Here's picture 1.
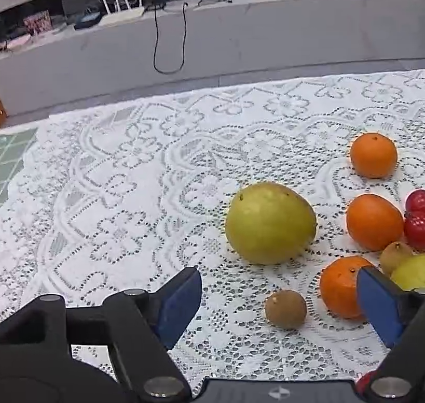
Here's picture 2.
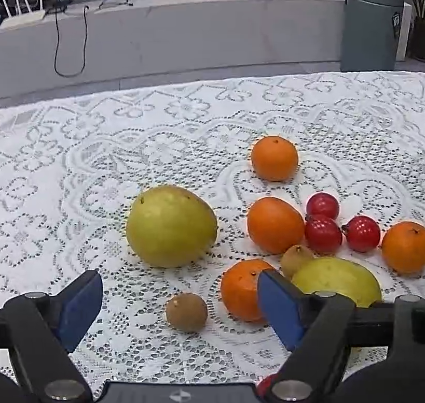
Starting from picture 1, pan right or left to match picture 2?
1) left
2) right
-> 2
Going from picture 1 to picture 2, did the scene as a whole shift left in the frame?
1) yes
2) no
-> 1
